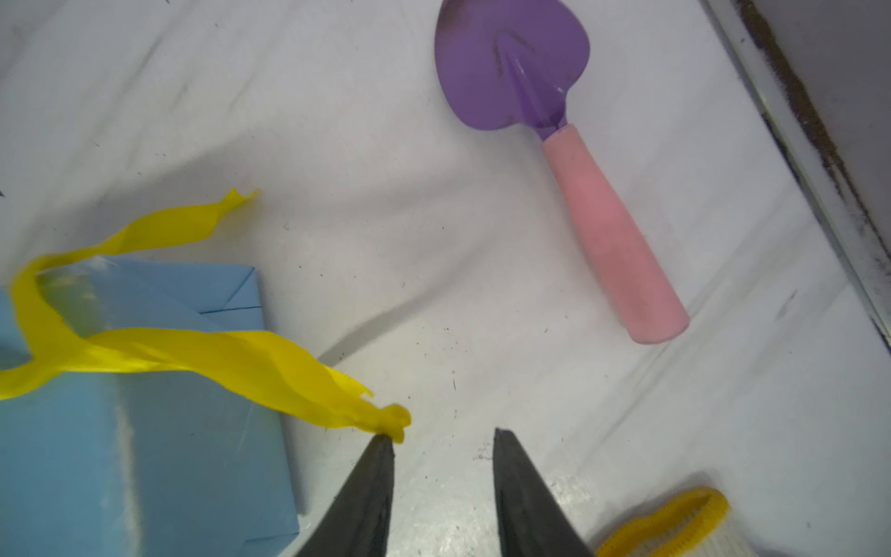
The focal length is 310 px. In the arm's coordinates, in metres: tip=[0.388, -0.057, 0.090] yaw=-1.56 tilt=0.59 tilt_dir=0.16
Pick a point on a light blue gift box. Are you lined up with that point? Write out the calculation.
Light blue gift box: at (144, 463)
Going straight down, the gripper lands at: (455, 390)
Error right in the picture ≈ -0.103 m
Error up in the picture ≈ -0.010 m
Picture right, in the arm's axes = (cos(yaw), sin(yaw)) = (cos(-1.56), sin(-1.56)) = (0.011, -1.000)
Picture up, in the arm's axes = (-sin(yaw), cos(yaw)) = (1.000, 0.011)
Move = error right × picture right + error up × picture up = -0.103 × (0.011, -1.000) + (-0.010) × (1.000, 0.011) = (-0.011, 0.103) m
Target = tip + move = (0.388, -0.057) + (-0.011, 0.103) = (0.377, 0.046) m
Distance to move = √((-0.011)² + 0.103²) = 0.104 m
Lined up (within 0.02 m)? 0.104 ≥ 0.02, so no
